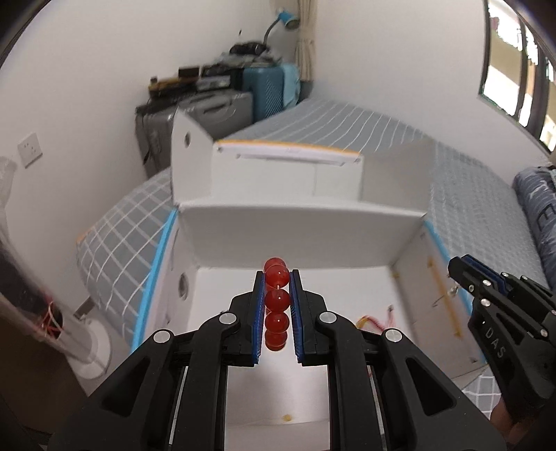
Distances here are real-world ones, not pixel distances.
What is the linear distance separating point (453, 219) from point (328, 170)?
0.431 m

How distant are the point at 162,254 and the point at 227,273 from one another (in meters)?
0.135

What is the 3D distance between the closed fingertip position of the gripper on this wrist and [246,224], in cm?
13.3

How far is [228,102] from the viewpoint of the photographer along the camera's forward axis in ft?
2.327

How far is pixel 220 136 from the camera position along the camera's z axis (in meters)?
0.750

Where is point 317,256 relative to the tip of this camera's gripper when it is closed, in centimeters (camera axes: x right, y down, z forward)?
(5.9, 0.5, 17.3)

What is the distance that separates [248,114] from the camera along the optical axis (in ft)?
2.707

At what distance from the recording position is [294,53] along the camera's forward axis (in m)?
0.909

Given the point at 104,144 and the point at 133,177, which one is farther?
the point at 133,177

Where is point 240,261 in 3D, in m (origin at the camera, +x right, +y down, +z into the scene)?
(-0.052, 0.048, 0.304)

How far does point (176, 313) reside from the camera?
0.210 meters

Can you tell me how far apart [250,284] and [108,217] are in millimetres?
364

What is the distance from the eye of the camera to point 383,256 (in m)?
0.317

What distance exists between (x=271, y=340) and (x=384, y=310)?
0.245 m

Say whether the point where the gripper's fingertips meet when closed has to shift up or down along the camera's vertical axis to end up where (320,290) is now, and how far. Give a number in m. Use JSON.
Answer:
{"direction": "down", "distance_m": 0.056}

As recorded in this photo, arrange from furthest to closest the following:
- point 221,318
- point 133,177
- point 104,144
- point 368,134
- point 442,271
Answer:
point 368,134 → point 133,177 → point 104,144 → point 442,271 → point 221,318

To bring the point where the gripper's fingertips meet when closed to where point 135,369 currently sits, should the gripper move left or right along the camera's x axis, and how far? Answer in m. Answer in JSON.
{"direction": "left", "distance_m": 0.043}

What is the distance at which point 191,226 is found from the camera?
9.73 inches

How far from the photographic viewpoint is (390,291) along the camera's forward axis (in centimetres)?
30.3

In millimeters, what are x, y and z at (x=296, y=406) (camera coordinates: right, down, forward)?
(24, 207, 184)

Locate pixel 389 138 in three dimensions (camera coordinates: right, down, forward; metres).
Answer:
(0.521, -0.412, 0.824)

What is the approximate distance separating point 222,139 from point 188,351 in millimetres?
769

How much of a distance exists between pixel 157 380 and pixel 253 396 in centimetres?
21.4

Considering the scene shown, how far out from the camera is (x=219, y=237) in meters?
0.265

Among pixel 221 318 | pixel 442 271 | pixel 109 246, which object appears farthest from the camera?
pixel 109 246

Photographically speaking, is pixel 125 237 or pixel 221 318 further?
pixel 125 237

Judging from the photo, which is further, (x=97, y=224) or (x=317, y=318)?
(x=97, y=224)
